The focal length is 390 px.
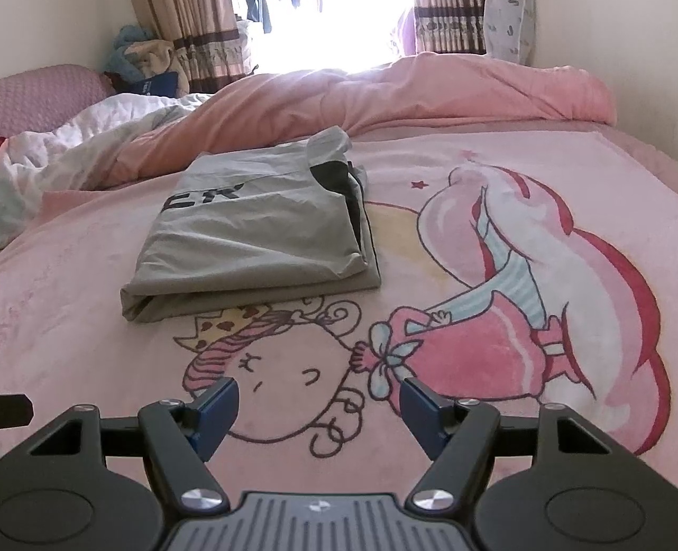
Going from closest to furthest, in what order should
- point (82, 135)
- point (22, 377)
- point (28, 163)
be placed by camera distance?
1. point (22, 377)
2. point (28, 163)
3. point (82, 135)

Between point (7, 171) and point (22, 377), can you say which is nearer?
point (22, 377)

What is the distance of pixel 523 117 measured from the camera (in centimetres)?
83.2

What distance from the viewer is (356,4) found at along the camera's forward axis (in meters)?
2.563

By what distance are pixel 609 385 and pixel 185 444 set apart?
0.951 feet

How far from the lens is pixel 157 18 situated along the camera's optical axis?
2001mm

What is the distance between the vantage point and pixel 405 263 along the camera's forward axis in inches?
16.17

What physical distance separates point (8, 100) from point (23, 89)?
0.440ft

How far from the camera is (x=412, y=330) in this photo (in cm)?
33.1

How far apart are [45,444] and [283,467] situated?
20.6 centimetres

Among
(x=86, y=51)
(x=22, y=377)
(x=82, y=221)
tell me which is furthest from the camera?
(x=86, y=51)

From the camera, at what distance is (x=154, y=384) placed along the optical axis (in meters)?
0.317

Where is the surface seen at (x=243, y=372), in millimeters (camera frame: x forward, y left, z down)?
(320, 80, 81)

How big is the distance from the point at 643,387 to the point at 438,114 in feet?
2.541

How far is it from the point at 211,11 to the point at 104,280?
2196 mm

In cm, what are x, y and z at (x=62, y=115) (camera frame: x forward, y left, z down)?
(138.8, 125.3, -75.9)

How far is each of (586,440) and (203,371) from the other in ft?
1.021

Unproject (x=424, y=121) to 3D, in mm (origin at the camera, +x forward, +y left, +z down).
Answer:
(842, -196, -349)

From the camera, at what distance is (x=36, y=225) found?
2.346 ft

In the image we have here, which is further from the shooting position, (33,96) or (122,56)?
(122,56)

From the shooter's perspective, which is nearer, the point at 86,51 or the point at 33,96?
the point at 33,96

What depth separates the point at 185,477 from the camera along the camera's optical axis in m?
0.060

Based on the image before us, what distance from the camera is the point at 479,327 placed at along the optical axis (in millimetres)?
319
